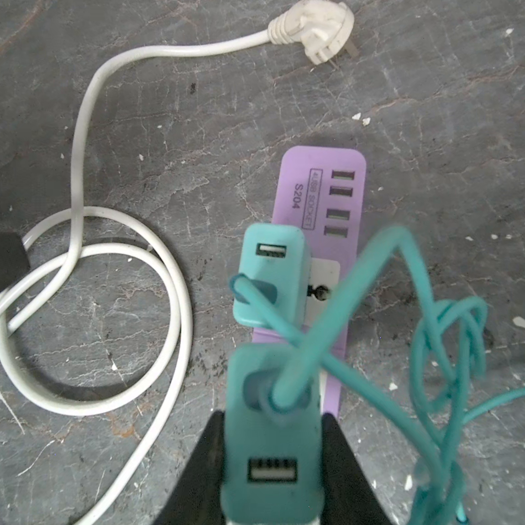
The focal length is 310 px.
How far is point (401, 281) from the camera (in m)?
0.185
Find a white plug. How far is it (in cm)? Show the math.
Location: (317, 23)
Edges: (286, 12), (346, 42)
Apparent span = sqrt((346 - 286)^2 + (42 - 12)^2) = 67 px
Physical span: about 4.3 cm
Depth = focal length * physical span / apparent span = 310 * 4.3 / 67 = 19.9 cm
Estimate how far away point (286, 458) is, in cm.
7.7
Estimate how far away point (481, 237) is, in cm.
18.2
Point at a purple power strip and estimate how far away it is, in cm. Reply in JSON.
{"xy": [320, 191], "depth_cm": 17.4}
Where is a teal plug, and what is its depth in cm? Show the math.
Location: (271, 485)
Edges: (224, 434), (321, 434)
Apparent span = 321 - 224 = 97 px
Physical span: about 2.5 cm
Depth = focal length * physical span / apparent span = 310 * 2.5 / 97 = 8.0 cm
